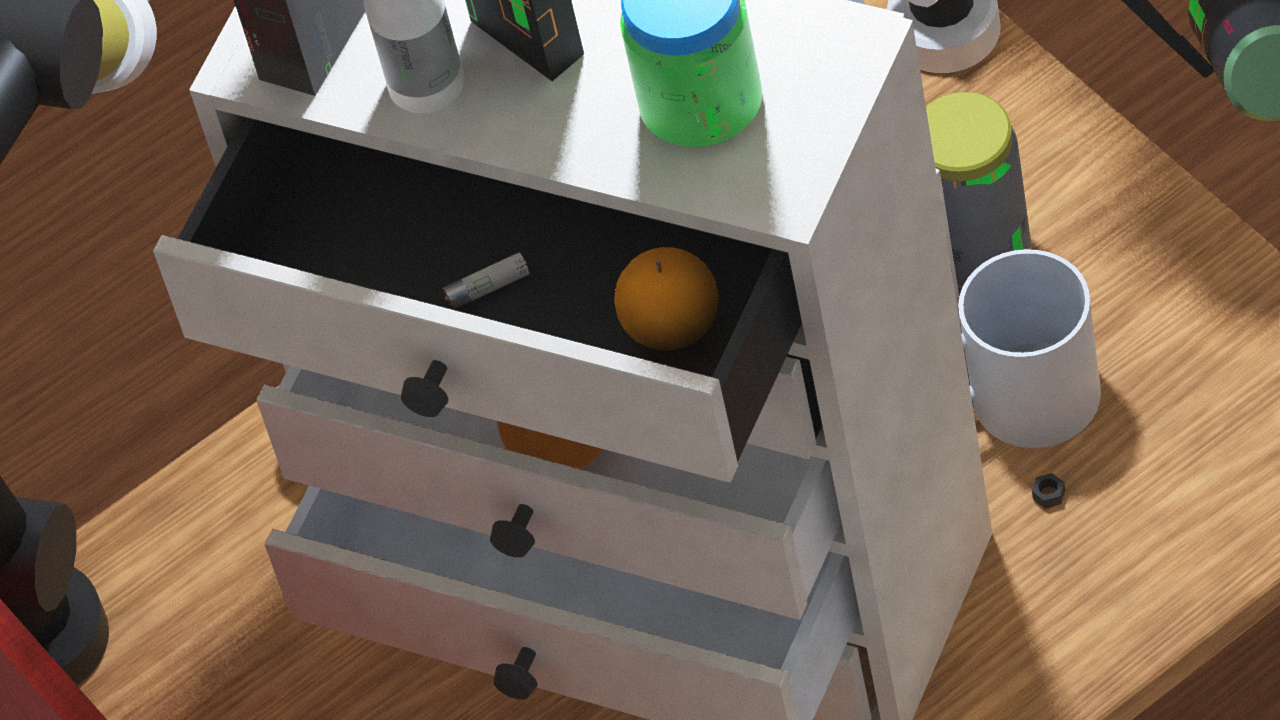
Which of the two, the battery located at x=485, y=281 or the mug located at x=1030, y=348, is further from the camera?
The mug is farther.
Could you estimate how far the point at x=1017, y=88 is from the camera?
Estimated at 3.65 m.
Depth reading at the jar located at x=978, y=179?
Maybe 3.45 m.
